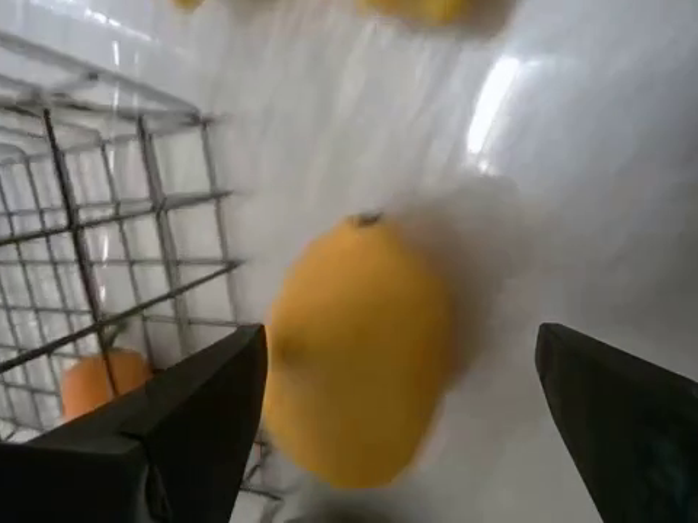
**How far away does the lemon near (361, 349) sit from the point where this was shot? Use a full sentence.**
The camera sees the lemon near (361, 349) at a depth of 11.7 cm.

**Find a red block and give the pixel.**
I can't find the red block in this picture.

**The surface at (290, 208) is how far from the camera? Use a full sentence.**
The range from the camera to the surface at (290, 208) is 16.4 cm.

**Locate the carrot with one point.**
(99, 385)

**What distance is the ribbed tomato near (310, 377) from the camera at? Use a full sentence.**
There isn't a ribbed tomato in this view.

